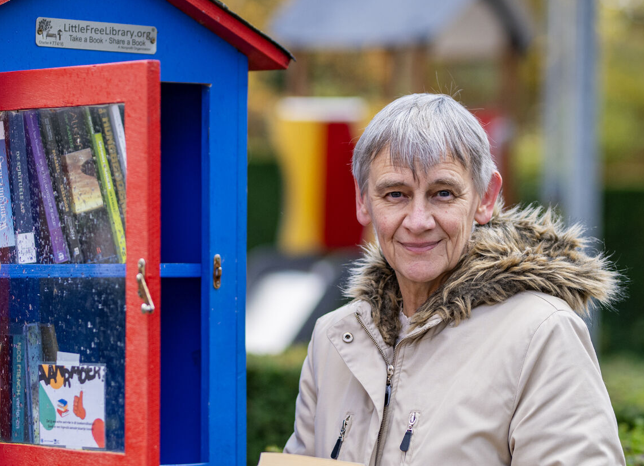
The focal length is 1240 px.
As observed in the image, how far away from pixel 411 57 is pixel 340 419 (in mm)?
10826

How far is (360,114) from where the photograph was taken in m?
12.4

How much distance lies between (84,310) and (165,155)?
807 mm

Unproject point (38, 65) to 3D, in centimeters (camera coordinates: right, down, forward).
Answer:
(-62, -37, 273)

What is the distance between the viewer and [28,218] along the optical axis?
2.52m

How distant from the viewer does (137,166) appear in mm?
2229

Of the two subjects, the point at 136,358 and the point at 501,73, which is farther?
the point at 501,73

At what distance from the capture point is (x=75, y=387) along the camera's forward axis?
240cm

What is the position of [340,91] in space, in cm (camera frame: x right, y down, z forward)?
(39, -296, 2627)

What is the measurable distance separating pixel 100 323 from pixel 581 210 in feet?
24.5

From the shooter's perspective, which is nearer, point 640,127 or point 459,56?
point 459,56

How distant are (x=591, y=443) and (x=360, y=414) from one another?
1.52 feet

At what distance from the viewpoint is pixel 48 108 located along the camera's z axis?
245cm

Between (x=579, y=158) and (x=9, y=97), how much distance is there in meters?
7.57

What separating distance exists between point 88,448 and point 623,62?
27246 millimetres

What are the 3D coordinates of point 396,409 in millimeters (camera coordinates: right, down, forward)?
(141, 332, 2331)

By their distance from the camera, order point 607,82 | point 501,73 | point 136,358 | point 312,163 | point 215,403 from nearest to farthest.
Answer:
point 136,358
point 215,403
point 312,163
point 501,73
point 607,82

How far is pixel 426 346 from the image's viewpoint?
237 centimetres

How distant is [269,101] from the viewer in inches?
939

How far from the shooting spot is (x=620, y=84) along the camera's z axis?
28.1 m

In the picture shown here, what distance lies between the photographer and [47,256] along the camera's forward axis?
249 centimetres

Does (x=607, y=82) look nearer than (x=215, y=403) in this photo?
No

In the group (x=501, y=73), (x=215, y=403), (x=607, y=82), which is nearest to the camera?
(x=215, y=403)
